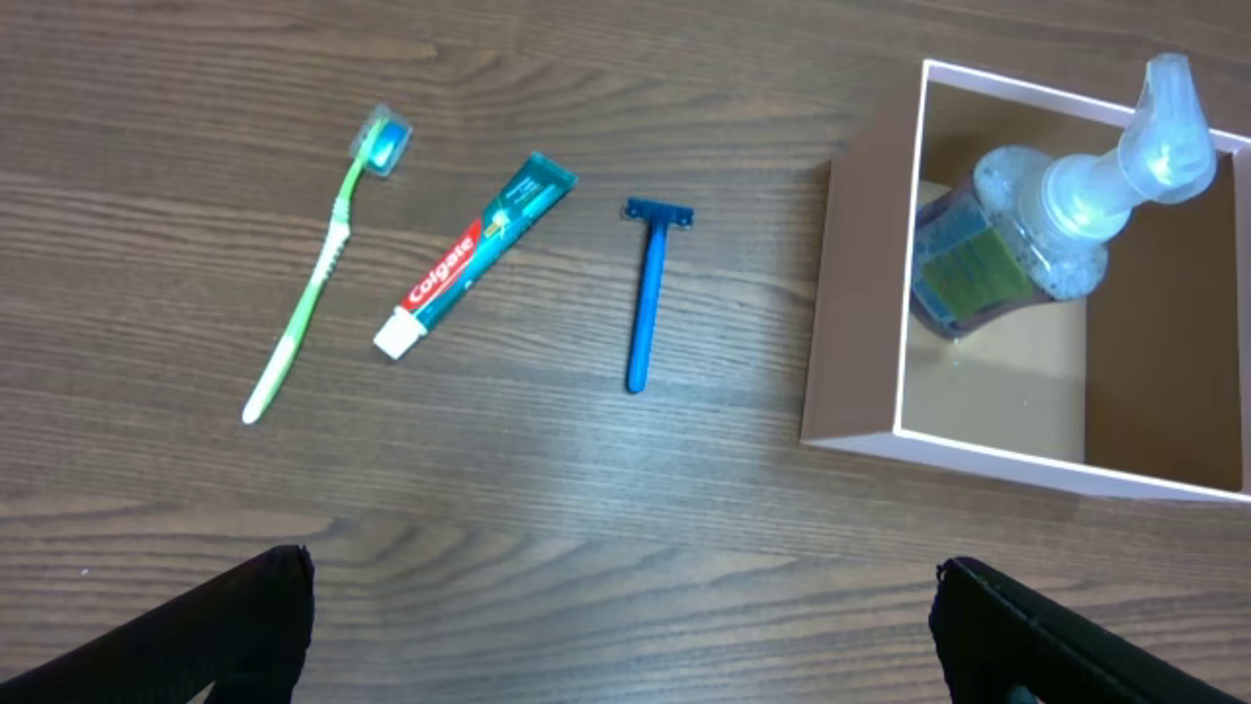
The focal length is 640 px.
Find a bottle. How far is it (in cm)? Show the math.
Location: (1009, 253)
Opposite edges: (1027, 147), (1101, 278)
Size in the image = √((1101 − 1027)² + (278 − 147)²) = 150 px
Actual size ≈ 7.2 cm
Distance = focal length × actual size ÷ size in the image = 640 × 7.2 ÷ 150 = 30.7 cm
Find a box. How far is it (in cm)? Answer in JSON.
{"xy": [1083, 399], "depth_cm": 39.8}
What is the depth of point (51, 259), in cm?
33.4
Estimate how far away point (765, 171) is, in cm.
39.8
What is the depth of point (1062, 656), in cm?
6.8
